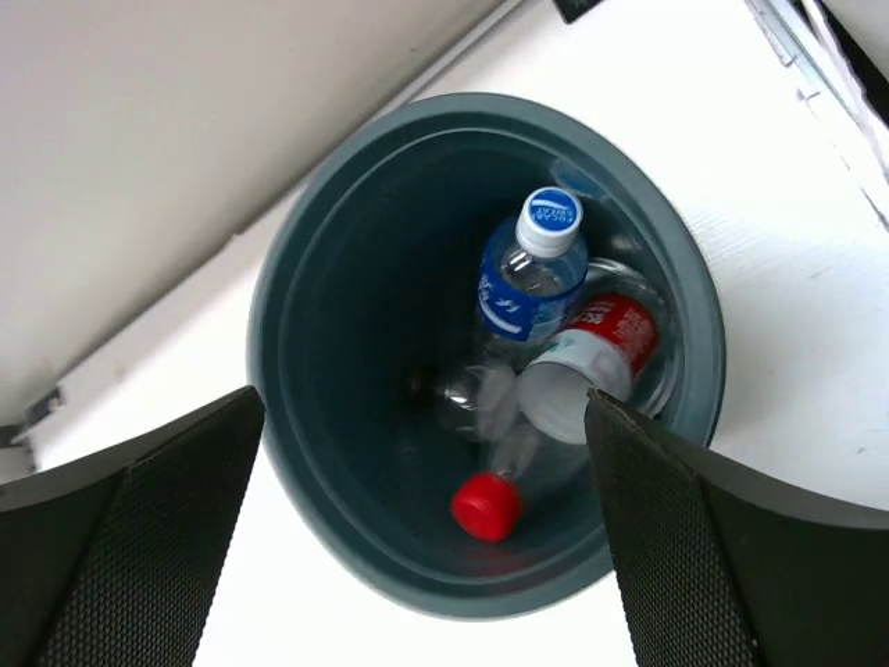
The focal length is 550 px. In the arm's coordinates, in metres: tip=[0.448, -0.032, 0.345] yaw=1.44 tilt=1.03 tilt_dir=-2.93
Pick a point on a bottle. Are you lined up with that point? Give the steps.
Bottle: pixel (535, 257)
Spot straight below the gripper: (640, 383)
Gap right in the picture ≈ -0.025 m
Gap up in the picture ≈ 0.071 m
Picture right, in the arm's axes = (cos(yaw), sin(yaw)) = (cos(1.44), sin(1.44)) = (0.130, 0.991)
Picture up, in the arm's axes = (-sin(yaw), cos(yaw)) = (-0.991, 0.130)
Move = gap right · picture right + gap up · picture up = -0.025 · (0.130, 0.991) + 0.071 · (-0.991, 0.130) = (-0.074, -0.016) m
New position = tip + move = (0.448, -0.032) + (-0.074, -0.016) = (0.374, -0.048) m
Distance to move = √((-0.074)² + (-0.016)²) = 0.076 m
Lined up (within 0.02 m)? 0.076 ≥ 0.02, so no
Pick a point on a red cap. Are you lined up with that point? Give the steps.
Red cap: pixel (486, 506)
Spot straight below the gripper: (640, 383)
Gap right in the picture ≈ -0.040 m
Gap up in the picture ≈ -0.060 m
Picture right, in the arm's axes = (cos(yaw), sin(yaw)) = (cos(1.44), sin(1.44)) = (0.130, 0.991)
Picture up, in the arm's axes = (-sin(yaw), cos(yaw)) = (-0.991, 0.130)
Move = gap right · picture right + gap up · picture up = -0.040 · (0.130, 0.991) + (-0.060) · (-0.991, 0.130) = (0.054, -0.047) m
New position = tip + move = (0.448, -0.032) + (0.054, -0.047) = (0.502, -0.079) m
Distance to move = √(0.054² + (-0.047)²) = 0.072 m
Lined up (within 0.02 m)? 0.072 ≥ 0.02, so no
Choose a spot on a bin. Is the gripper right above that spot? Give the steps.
Bin: pixel (366, 291)
Spot straight below the gripper: (640, 383)
Gap right in the picture ≈ -0.130 m
Gap up in the picture ≈ 0.058 m
Picture right, in the arm's axes = (cos(yaw), sin(yaw)) = (cos(1.44), sin(1.44)) = (0.130, 0.991)
Picture up, in the arm's axes = (-sin(yaw), cos(yaw)) = (-0.991, 0.130)
Move = gap right · picture right + gap up · picture up = -0.130 · (0.130, 0.991) + 0.058 · (-0.991, 0.130) = (-0.074, -0.121) m
New position = tip + move = (0.448, -0.032) + (-0.074, -0.121) = (0.374, -0.153) m
Distance to move = √((-0.074)² + (-0.121)²) = 0.142 m
Lined up (within 0.02 m)? 0.142 ≥ 0.02, so no
